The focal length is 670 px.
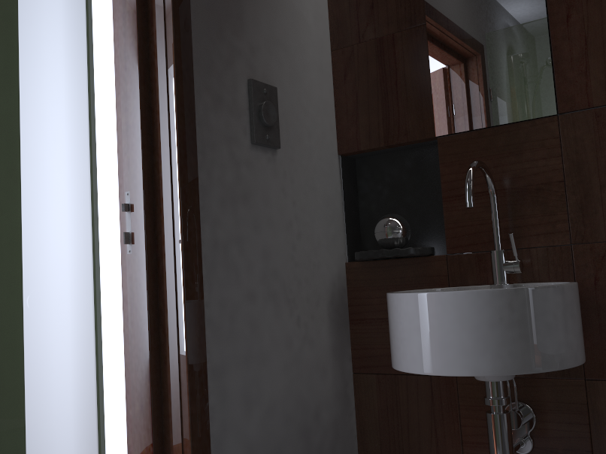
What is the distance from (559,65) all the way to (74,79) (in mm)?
1543

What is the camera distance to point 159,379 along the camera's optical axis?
141cm

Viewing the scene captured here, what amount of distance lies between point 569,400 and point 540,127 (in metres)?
0.66

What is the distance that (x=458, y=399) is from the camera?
1.74 metres

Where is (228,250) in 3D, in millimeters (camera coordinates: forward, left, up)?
(1524, 169, -54)

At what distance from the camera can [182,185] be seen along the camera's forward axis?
1416 mm

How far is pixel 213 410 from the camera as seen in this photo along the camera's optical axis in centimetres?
143

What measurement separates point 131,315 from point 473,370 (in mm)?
716

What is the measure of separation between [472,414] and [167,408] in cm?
79

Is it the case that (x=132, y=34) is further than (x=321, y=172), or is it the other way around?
(x=321, y=172)

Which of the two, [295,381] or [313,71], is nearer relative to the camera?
[295,381]

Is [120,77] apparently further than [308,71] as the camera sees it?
No

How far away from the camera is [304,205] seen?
1.80 m

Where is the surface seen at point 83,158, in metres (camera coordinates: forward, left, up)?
(0.30, 0.10, 0.03)

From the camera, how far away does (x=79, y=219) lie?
0.30 meters

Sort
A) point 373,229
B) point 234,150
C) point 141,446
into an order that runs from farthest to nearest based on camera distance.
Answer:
point 373,229
point 234,150
point 141,446

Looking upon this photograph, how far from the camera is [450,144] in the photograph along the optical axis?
1775 millimetres

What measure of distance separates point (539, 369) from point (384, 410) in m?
0.65

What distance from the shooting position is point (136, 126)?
57.0 inches

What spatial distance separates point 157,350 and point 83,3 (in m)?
1.18

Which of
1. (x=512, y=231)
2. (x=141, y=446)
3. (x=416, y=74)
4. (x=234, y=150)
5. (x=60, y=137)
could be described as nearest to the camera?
(x=60, y=137)

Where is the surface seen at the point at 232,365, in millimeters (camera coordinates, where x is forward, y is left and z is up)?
(1497, 157, -310)

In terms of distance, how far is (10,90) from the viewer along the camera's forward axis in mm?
276
